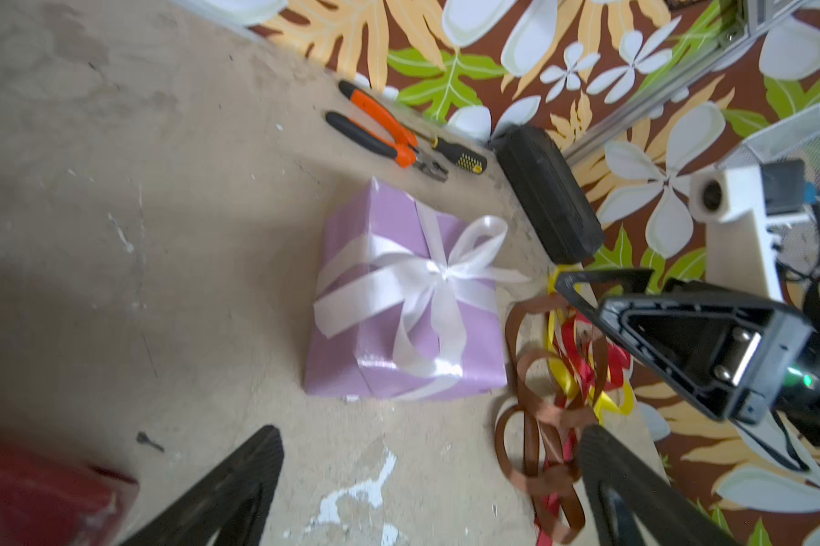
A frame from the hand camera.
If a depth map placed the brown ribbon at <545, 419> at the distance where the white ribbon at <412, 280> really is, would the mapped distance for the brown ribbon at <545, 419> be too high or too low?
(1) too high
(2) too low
(2)
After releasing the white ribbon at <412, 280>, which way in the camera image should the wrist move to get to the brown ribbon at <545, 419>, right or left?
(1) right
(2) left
(1)
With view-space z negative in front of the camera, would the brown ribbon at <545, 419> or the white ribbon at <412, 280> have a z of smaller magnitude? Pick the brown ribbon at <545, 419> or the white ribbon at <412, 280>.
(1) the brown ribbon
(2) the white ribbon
(2)
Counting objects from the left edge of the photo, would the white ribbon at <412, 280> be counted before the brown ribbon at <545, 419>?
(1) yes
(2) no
(1)
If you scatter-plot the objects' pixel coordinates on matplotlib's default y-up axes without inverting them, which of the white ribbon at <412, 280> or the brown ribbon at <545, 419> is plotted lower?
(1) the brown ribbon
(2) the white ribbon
(2)
